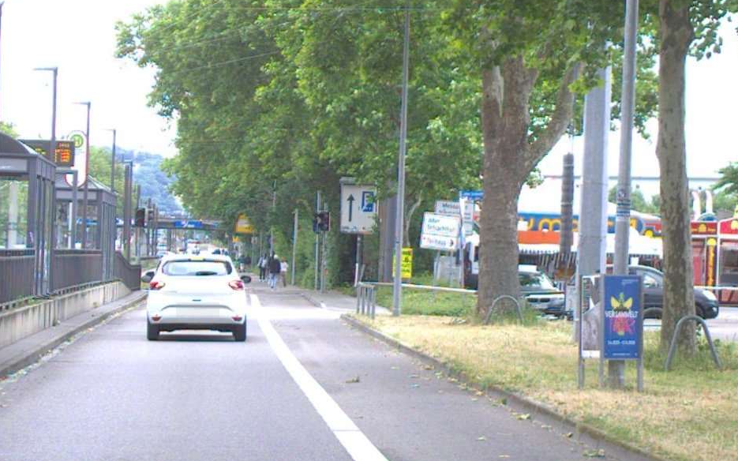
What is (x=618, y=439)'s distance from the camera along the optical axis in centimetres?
2180

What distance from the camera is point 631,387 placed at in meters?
28.4

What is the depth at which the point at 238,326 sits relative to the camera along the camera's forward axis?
46793 mm

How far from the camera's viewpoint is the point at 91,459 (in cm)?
2053

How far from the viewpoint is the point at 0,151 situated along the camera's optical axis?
47.0 m

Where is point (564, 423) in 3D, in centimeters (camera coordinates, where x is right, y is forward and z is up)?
(182, 2520, -178)

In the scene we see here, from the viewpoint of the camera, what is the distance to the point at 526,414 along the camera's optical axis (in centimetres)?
2661

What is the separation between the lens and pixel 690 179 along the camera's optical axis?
3610cm

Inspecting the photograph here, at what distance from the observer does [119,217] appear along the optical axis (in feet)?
238

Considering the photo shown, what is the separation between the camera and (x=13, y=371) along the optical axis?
31.8 meters
